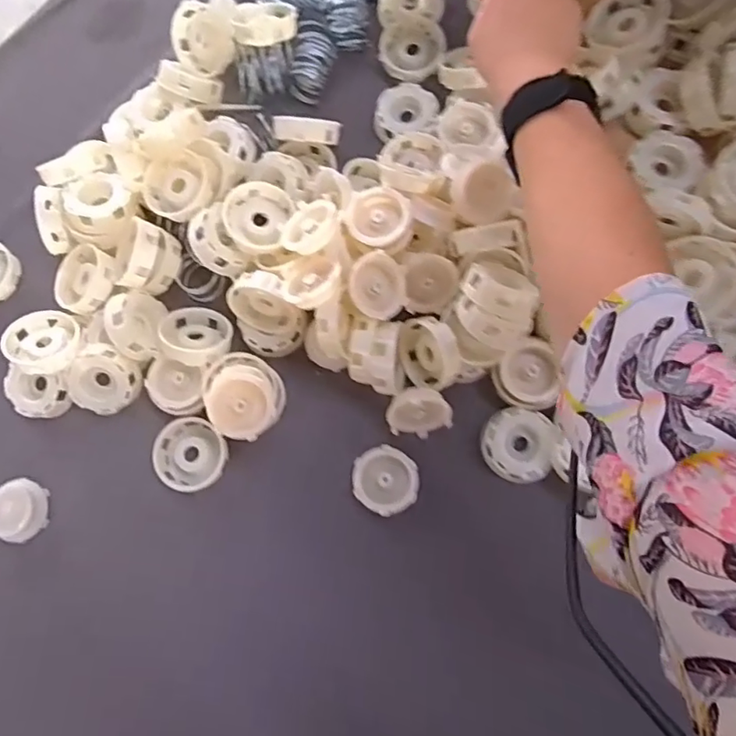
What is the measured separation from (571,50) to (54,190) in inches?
16.90

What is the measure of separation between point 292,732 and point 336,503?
0.215 meters

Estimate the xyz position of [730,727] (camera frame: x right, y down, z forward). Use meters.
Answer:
(0.121, 0.120, 0.186)

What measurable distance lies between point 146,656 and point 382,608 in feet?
0.783

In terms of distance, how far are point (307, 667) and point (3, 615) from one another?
28.5 centimetres

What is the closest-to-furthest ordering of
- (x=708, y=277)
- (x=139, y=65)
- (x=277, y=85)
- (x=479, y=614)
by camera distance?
(x=708, y=277) < (x=479, y=614) < (x=277, y=85) < (x=139, y=65)

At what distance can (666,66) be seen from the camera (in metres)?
0.460

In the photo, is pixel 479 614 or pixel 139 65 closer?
pixel 479 614

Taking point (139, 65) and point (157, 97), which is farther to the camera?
point (139, 65)

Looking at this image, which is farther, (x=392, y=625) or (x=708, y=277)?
(x=392, y=625)

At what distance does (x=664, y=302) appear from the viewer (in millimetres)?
249

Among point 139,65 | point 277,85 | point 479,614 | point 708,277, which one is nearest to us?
point 708,277

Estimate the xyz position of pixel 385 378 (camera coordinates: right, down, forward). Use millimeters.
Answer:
(13, 9, 436)

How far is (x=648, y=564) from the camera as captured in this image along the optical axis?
8.83 inches

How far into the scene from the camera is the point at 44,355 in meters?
0.462

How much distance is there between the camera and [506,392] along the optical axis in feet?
1.511

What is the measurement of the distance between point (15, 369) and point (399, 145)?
1.306 ft

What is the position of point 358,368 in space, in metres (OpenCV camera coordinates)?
(-0.009, 0.000, 0.441)

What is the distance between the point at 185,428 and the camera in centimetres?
48.2

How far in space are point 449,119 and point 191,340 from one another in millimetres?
304

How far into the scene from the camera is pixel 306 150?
1.726 feet

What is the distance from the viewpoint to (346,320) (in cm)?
45.7

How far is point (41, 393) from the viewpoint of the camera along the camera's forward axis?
0.480 m
